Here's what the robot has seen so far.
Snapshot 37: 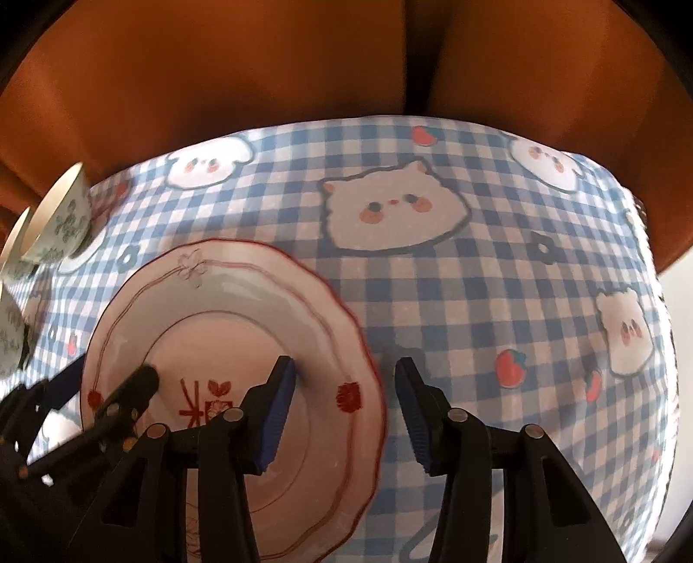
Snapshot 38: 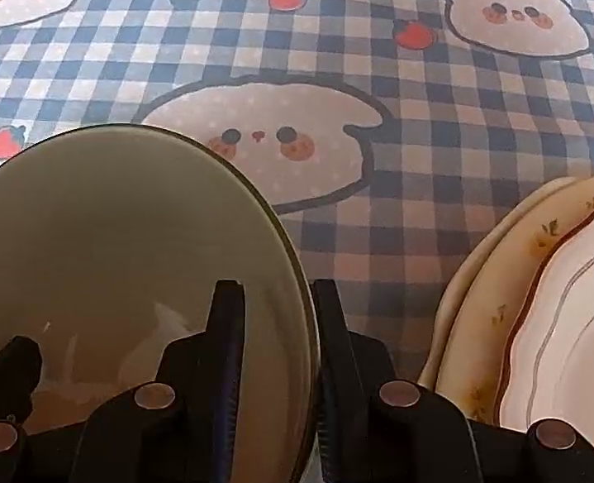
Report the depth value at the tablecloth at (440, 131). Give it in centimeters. 23.8
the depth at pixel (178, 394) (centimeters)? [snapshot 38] 7.9
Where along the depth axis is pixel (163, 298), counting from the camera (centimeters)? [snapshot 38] 14.4
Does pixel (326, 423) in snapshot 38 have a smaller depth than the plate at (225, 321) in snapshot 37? Yes.
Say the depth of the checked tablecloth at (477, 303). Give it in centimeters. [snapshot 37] 14.2
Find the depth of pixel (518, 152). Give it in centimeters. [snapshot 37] 18.1
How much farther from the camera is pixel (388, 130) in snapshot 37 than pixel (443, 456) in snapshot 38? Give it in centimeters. 12.5
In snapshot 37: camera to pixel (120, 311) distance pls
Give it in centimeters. 12.0
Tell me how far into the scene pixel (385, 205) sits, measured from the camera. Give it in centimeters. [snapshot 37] 17.3
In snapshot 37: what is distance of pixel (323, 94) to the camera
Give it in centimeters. 18.6
